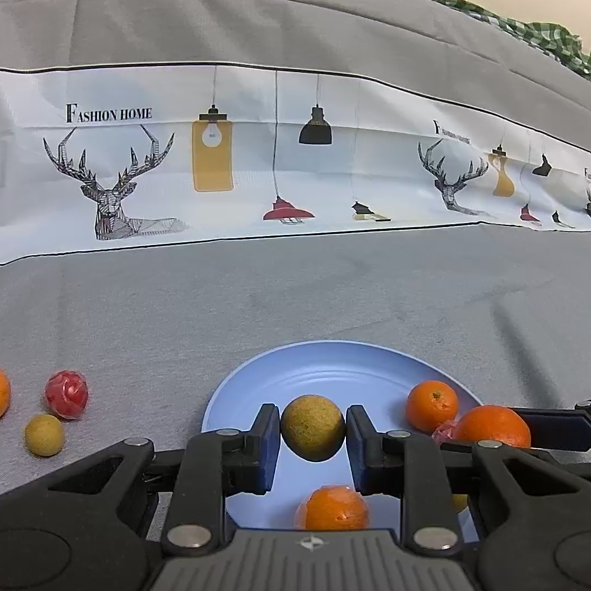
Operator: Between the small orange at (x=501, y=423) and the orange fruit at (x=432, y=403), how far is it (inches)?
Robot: Roughly 4.5 inches.
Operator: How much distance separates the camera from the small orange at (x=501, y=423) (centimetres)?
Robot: I'd say 16.5 centimetres.
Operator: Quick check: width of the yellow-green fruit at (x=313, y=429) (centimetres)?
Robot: Somewhere near 2.3 centimetres.
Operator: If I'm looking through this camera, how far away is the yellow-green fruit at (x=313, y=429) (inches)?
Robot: 5.4 inches or so.
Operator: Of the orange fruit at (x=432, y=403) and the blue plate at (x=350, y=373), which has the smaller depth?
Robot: It's the orange fruit.
